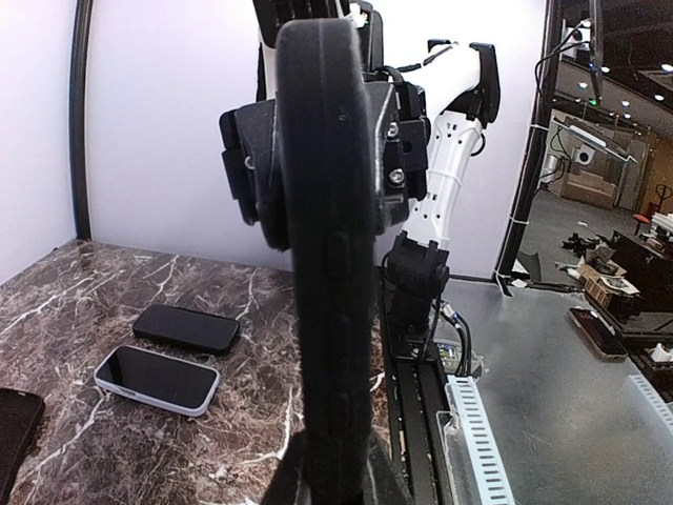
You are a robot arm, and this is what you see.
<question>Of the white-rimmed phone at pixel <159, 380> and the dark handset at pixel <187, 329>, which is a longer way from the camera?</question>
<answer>the dark handset</answer>
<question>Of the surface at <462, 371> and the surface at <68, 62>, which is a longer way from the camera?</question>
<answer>the surface at <68, 62></answer>
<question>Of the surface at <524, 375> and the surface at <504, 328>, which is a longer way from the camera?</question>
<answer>the surface at <504, 328></answer>
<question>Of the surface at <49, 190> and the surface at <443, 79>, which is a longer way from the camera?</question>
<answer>the surface at <49, 190></answer>
